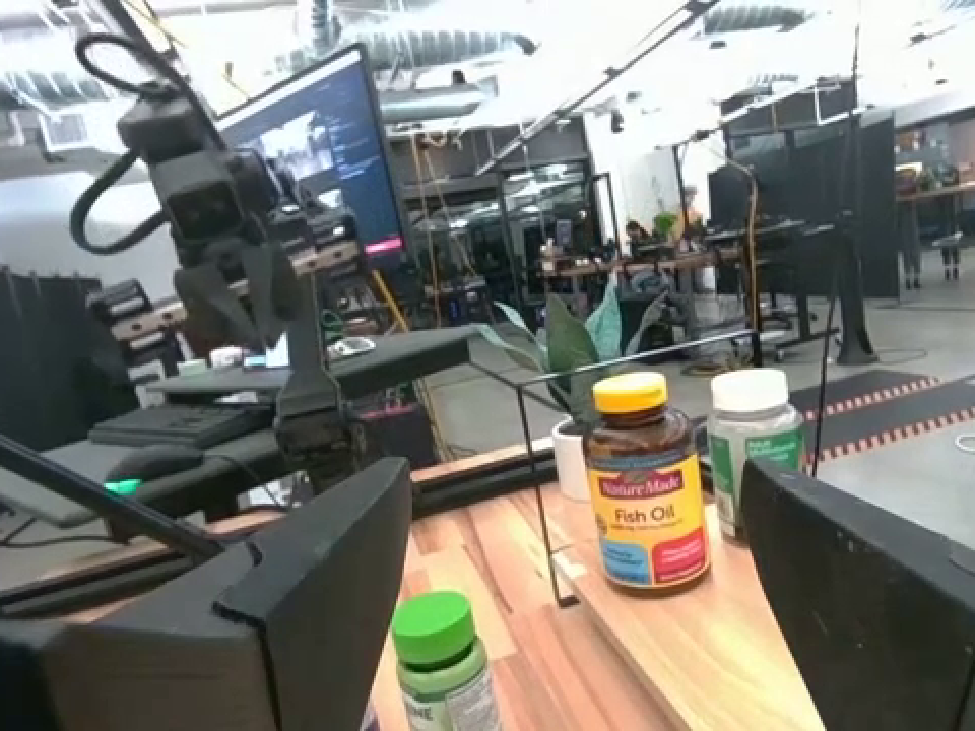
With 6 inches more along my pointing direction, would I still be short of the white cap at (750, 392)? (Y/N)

Y

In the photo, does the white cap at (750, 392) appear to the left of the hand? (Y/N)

N

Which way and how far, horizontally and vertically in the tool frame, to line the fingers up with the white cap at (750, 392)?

right: 5.6 inches; down: 4.5 inches

